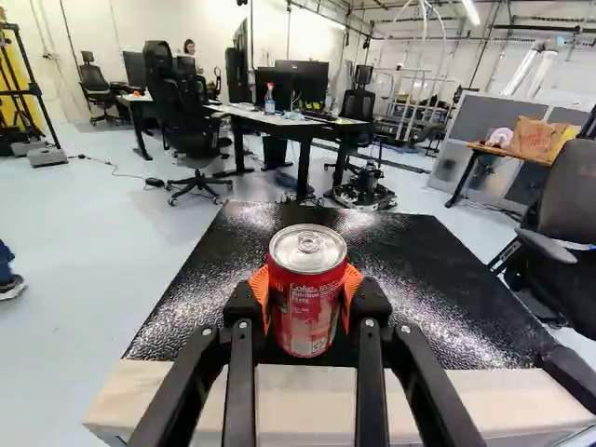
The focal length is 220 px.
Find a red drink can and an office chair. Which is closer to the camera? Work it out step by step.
Red drink can: at (303, 316), depth ~ 17.0 cm
Office chair: at (190, 116), depth ~ 165.4 cm
Depths: 17.0 < 165.4
Closer: red drink can
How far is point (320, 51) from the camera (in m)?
6.165
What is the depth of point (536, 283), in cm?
92.2
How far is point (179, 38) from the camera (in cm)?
462.2
